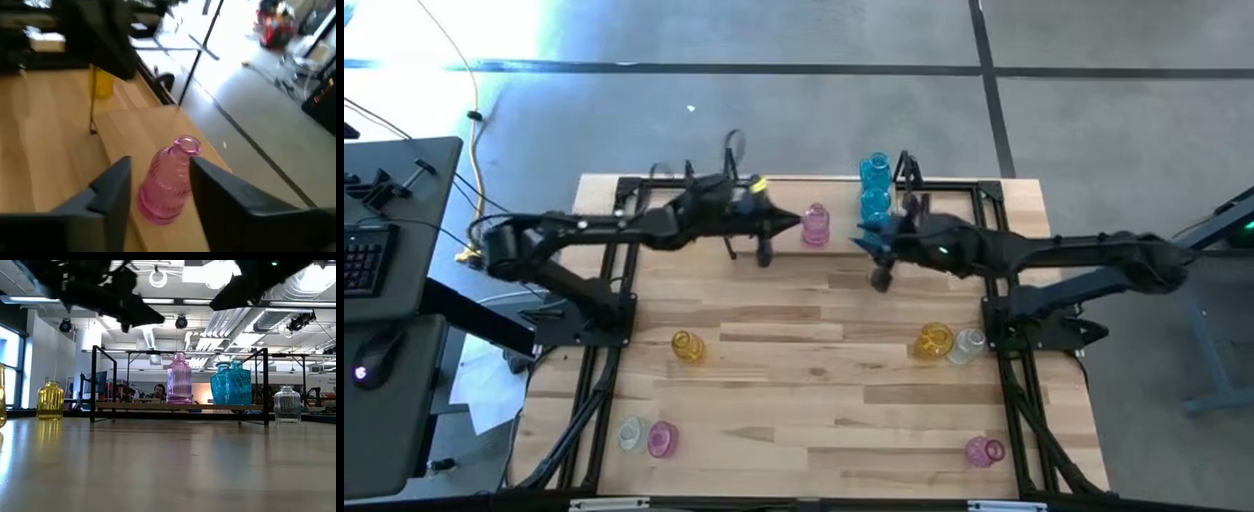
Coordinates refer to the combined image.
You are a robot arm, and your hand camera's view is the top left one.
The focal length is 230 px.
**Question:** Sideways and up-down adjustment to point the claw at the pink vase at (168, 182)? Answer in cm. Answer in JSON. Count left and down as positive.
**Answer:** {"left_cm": -2.1, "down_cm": 10.0}

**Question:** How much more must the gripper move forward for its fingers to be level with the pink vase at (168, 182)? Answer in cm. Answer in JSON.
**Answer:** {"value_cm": 13.0}

